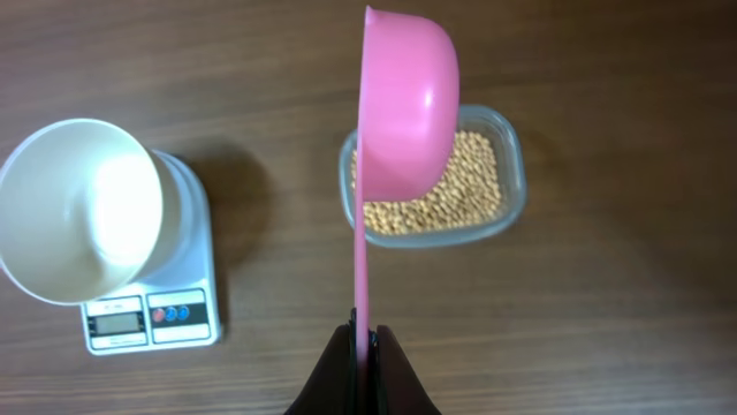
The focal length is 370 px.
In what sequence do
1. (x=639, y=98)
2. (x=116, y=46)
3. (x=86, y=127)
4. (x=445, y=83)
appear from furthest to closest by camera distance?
(x=116, y=46), (x=639, y=98), (x=86, y=127), (x=445, y=83)

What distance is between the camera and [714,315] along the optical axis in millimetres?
360

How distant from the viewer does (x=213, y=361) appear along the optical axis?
1.334ft

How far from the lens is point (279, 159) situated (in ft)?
1.387

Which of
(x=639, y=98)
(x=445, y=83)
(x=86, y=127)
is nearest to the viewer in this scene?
(x=445, y=83)

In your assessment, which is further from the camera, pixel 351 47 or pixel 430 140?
pixel 351 47

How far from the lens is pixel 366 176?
109 mm

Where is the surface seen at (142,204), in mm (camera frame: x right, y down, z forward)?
(-236, -2, 394)

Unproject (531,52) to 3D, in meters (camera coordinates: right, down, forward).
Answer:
(0.183, -0.169, 0.406)

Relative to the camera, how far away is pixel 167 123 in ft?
1.451

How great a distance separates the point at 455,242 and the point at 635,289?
0.201 meters

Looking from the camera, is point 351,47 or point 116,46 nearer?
point 351,47

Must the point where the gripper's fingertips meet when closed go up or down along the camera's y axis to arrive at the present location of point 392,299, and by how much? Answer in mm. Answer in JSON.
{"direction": "down", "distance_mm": 62}

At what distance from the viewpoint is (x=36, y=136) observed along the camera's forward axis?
339 millimetres

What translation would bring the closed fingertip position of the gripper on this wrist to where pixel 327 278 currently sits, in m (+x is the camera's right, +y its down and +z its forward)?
(-0.040, 0.042, 0.308)

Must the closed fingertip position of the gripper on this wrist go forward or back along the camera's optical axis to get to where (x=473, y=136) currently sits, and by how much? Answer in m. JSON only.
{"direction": "forward", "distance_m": 0.269}

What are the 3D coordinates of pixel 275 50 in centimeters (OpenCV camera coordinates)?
(-10.5, -18.4, 43.8)

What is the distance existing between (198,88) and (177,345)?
0.962ft

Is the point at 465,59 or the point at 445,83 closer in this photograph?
the point at 445,83

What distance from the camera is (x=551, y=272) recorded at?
1.246 feet

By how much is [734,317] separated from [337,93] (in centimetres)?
45.7

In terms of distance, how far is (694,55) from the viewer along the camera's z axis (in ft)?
1.272

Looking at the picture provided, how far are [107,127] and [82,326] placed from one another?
0.247 m

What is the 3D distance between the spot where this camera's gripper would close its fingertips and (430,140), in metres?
0.057

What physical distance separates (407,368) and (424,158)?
2.26 inches

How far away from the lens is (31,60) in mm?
471

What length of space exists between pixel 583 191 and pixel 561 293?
107 millimetres
